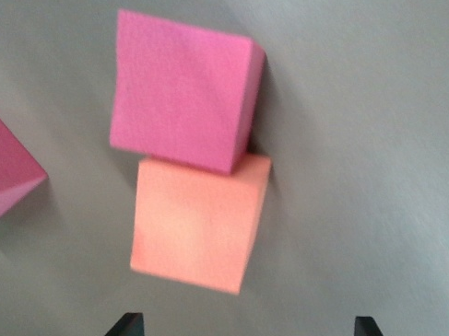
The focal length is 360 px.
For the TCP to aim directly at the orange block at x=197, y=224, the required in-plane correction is 0.026 meters left and 0.048 meters up.
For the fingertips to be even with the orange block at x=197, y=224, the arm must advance 0.017 meters.
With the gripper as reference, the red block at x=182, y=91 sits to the left.
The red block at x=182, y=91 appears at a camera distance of 0.159 meters.
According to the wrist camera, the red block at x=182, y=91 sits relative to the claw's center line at 0.110 meters up.
